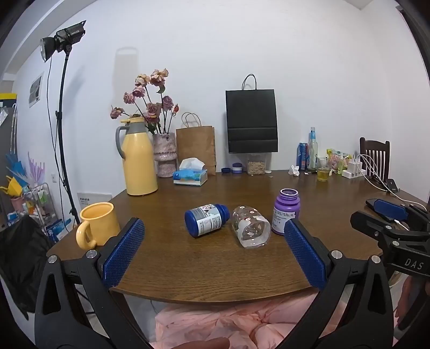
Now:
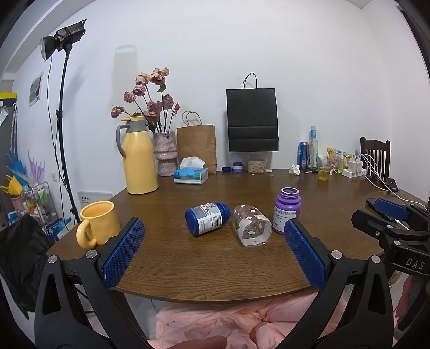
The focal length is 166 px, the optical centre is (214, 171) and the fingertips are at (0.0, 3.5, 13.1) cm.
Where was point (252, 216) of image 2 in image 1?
[251, 218]
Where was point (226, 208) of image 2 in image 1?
[225, 210]
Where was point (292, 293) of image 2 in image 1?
[291, 294]
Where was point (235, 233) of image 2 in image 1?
[234, 234]
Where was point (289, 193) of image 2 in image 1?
[288, 194]
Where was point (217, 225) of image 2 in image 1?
[216, 226]
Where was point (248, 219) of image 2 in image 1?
[247, 220]
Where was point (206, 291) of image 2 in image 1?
[205, 293]
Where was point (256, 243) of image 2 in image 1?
[255, 244]
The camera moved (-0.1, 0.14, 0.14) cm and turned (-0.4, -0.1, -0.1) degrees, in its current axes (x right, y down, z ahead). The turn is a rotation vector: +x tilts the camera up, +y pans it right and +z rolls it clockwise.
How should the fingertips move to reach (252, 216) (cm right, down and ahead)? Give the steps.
Same point in image 1: (251, 218)
Lens distortion: small
Without the rotation = (251, 218) rotated by (0.4, 0.1, 0.1) degrees = (251, 217)
Disparity in x = 251 - 252 = -1 px, too small to triangulate
Estimated depth ≈ 31.2 cm
Right of the camera ≈ 7.5 cm
Down from the camera ≈ 9.0 cm
From the fingertips = (right, down, depth) - fingertips = (7.5, 9.0, 31.2) - (0.0, 3.5, 13.1) = (7.5, 5.5, 18.1) cm
Would the fingertips close on that exact spot? no
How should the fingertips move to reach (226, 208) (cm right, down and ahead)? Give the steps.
Same point in image 1: (225, 210)
Lens distortion: small
Without the rotation = (225, 210) rotated by (0.4, 0.1, 0.1) degrees = (225, 209)
Disparity in x = 225 - 226 = -1 px, too small to triangulate
Estimated depth ≈ 37.5 cm
Right of the camera ≈ 2.8 cm
Down from the camera ≈ 8.7 cm
From the fingertips = (right, down, depth) - fingertips = (2.8, 8.7, 37.5) - (0.0, 3.5, 13.1) = (2.8, 5.2, 24.4) cm
Would the fingertips close on that exact spot? no
